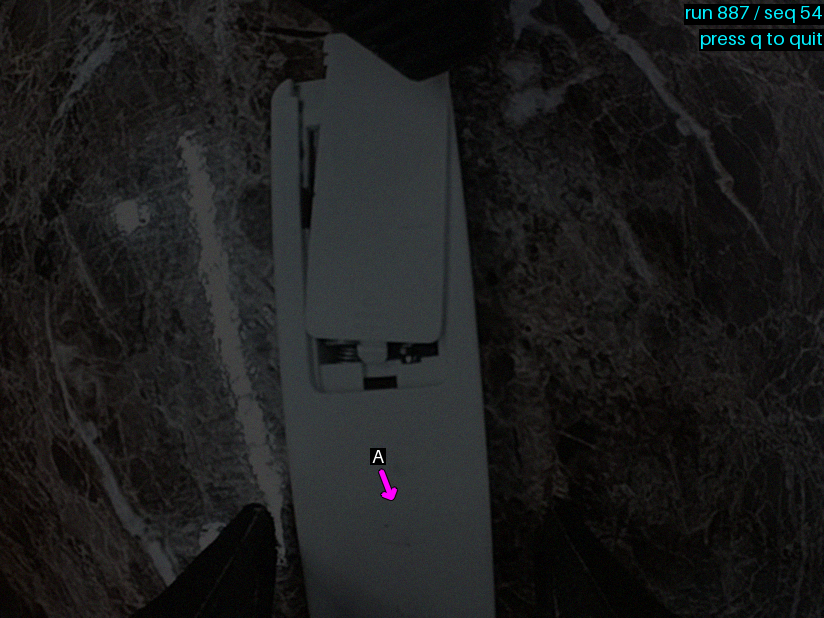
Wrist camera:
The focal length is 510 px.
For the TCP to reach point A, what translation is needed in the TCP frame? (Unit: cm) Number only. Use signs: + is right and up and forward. -0.3, 1.6, -0.4
